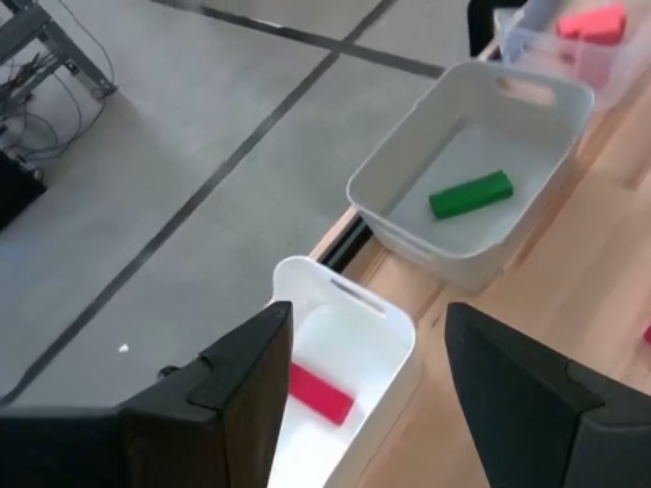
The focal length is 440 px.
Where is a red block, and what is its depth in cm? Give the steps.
Pixel: (320, 396)
Opposite edges: (308, 407), (325, 380)
Size in the image = √((325 - 308)² + (407 - 380)²) = 32 px
Actual size ≈ 2.7 cm
Distance from the camera = focal length × actual size / size in the image = 440 × 2.7 / 32 = 37.1 cm
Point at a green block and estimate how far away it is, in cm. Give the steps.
Pixel: (469, 194)
Opposite edges: (432, 208), (510, 182)
Size in the image = √((510 - 432)² + (208 - 182)²) = 82 px
Actual size ≈ 7.6 cm
Distance from the camera = focal length × actual size / size in the image = 440 × 7.6 / 82 = 40.8 cm
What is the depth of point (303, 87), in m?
2.093
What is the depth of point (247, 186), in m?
1.855
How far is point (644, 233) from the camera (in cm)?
36.0
